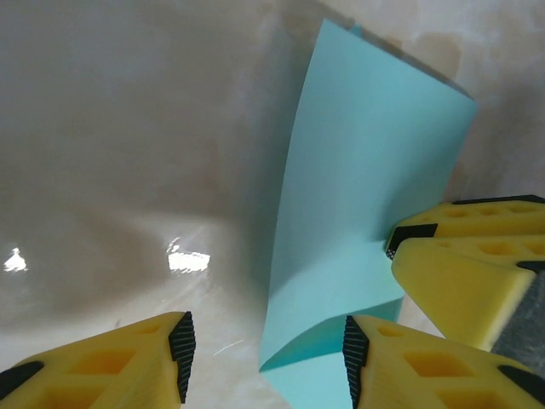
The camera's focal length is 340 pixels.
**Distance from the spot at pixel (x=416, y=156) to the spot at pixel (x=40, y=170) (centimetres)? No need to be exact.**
About 13 centimetres.

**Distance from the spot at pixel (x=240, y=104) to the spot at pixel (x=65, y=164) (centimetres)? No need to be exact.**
About 5 centimetres.

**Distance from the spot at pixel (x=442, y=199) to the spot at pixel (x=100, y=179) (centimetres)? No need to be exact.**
About 14 centimetres.

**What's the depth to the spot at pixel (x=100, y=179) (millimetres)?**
Depth: 87 millimetres.

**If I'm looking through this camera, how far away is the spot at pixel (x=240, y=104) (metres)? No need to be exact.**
About 0.10 metres from the camera.

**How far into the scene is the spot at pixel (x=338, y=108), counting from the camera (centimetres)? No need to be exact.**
That's 11 centimetres.

